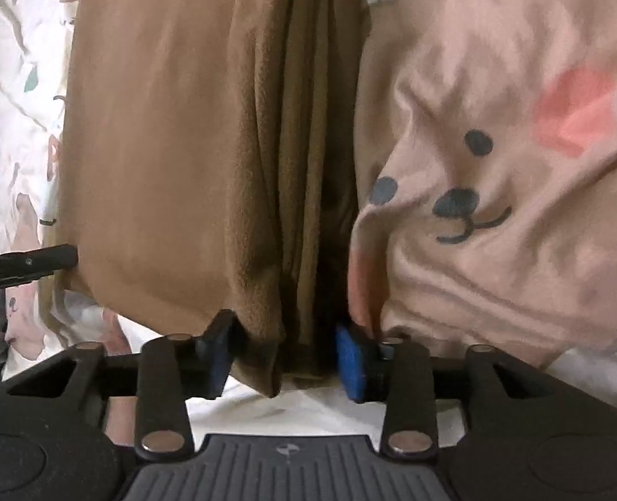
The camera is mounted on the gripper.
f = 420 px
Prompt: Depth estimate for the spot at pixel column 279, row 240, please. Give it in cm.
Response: Approx. 13.9 centimetres.

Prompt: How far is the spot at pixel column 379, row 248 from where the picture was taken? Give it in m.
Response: Approx. 0.152 metres.

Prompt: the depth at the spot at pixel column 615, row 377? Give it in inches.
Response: Approx. 4.1 inches.

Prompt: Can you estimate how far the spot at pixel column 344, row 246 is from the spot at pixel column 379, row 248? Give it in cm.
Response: Approx. 1.4 centimetres.

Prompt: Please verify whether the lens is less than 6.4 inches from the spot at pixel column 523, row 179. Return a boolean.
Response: True

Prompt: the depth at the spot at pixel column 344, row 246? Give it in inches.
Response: Approx. 6.3 inches.

